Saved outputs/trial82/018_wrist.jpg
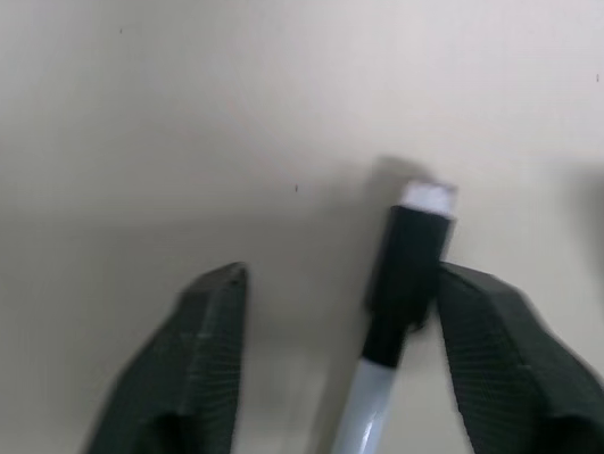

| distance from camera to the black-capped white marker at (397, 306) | 4.0 inches |
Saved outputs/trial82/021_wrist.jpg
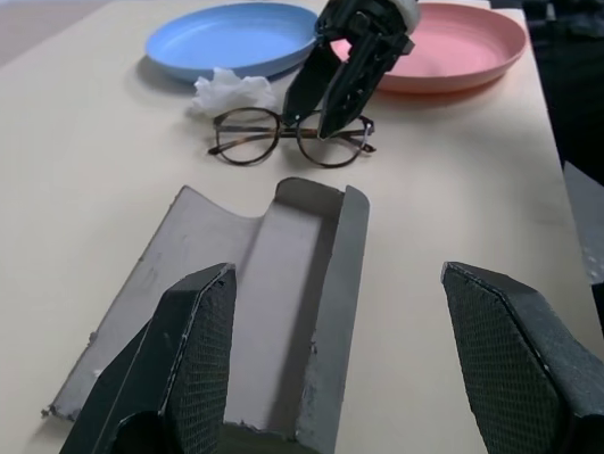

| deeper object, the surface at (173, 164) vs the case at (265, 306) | the surface at (173, 164) |
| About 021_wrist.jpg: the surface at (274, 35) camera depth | 21.4 inches |
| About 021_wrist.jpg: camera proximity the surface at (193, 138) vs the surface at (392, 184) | the surface at (392, 184) |
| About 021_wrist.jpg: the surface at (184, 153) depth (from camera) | 14.7 inches |
